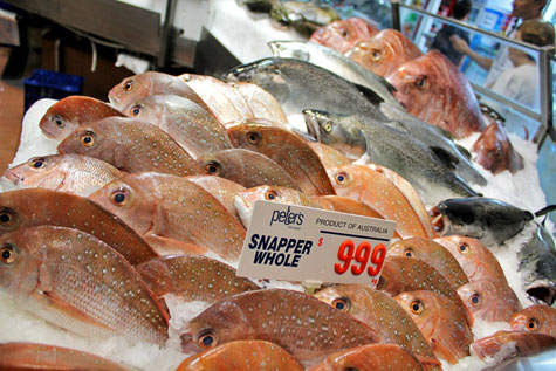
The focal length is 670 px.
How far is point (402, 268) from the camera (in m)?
1.197
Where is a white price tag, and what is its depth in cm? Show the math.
Position in the image: (314, 245)
Endpoints: (244, 242), (386, 248)
Size in pixels = sqrt((386 - 244)^2 + (248 - 242)^2) = 142 px
Physical size ≈ 22.4 cm
Depth = focal length * physical size / size in pixels = 670 * 22.4 / 142 = 105.7 cm
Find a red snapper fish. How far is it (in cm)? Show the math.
Position in the image: (242, 357)
Endpoints: (182, 362), (293, 357)
Size in pixels = sqrt((293 - 182)^2 + (362 - 357)^2) = 111 px
Physical size ≈ 15.0 cm
Depth = focal length * physical size / size in pixels = 670 * 15.0 / 111 = 90.5 cm
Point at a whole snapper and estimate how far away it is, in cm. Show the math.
Position in the image: (276, 324)
Endpoints: (190, 322), (377, 334)
Size in pixels = sqrt((377 - 190)^2 + (334 - 322)^2) = 187 px
Physical size ≈ 27.2 cm
Depth = focal length * physical size / size in pixels = 670 * 27.2 / 187 = 97.5 cm
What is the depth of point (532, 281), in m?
1.459
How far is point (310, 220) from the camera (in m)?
1.034
